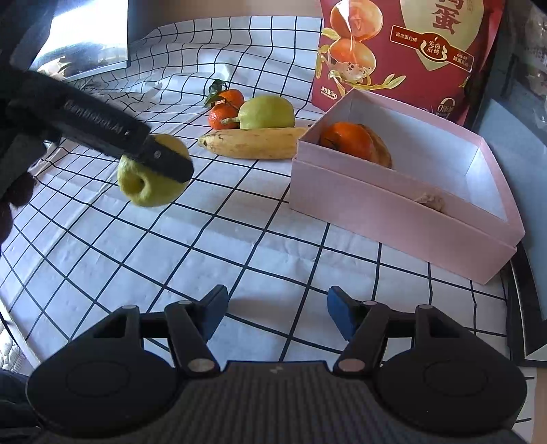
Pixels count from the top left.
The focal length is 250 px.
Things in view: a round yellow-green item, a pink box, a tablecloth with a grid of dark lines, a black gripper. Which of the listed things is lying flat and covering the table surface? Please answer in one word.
Tablecloth
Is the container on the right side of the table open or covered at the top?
Open at the top
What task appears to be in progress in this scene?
Pieces of produce, real or imitation, appear to be being picked up and placed into a box.
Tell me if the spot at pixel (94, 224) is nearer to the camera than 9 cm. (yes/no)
No.
